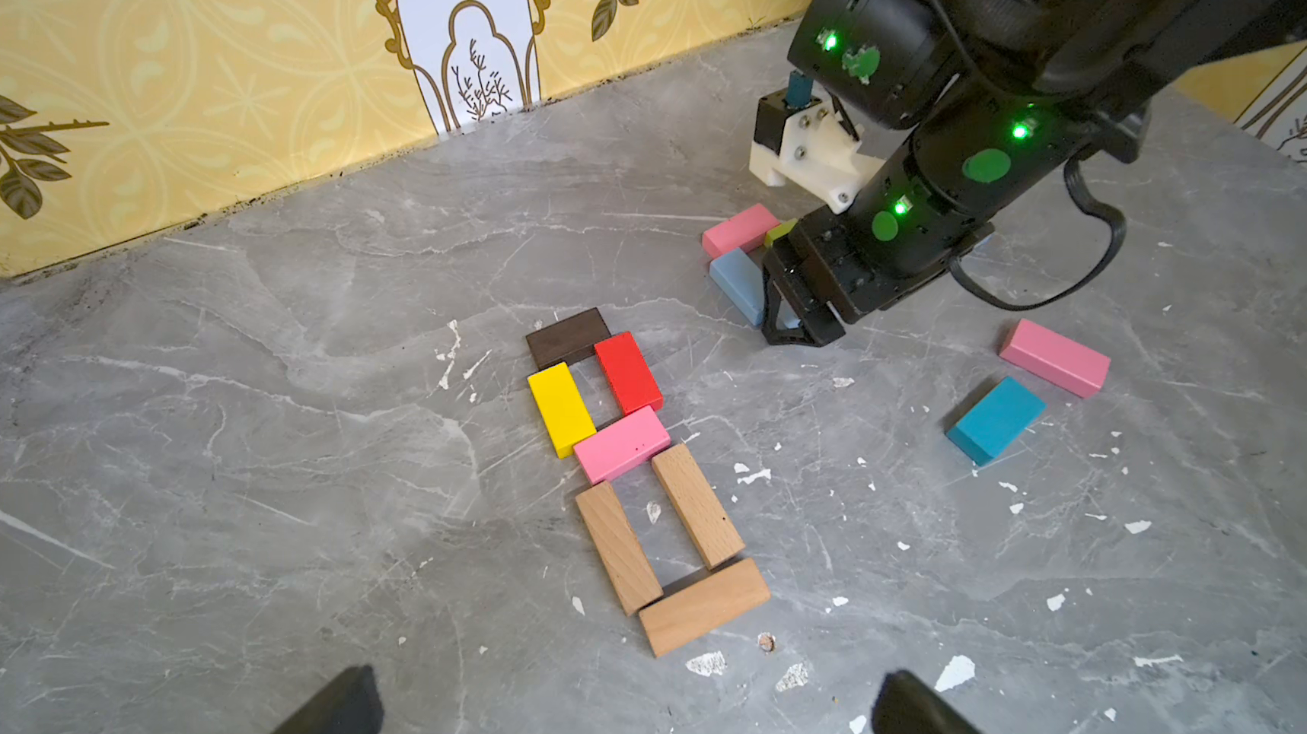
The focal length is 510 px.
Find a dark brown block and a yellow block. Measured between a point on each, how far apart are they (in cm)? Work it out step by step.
Dark brown block: pixel (564, 341), depth ≈ 38.1 cm
Yellow block: pixel (554, 389), depth ≈ 36.2 cm
Offset in the image plane ≈ 3.4 cm
Depth offset = 38.1 − 36.2 = 1.9 cm
Straight-line distance = √(offset in the image plane² + depth offset²) = √(3.4² + 1.9²) = 3.9 cm
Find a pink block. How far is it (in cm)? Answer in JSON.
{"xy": [1041, 351], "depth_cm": 35.7}
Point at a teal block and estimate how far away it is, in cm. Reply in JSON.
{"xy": [1011, 408], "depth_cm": 33.8}
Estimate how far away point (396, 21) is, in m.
0.463
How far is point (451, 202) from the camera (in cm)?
47.7
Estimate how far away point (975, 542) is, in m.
0.315
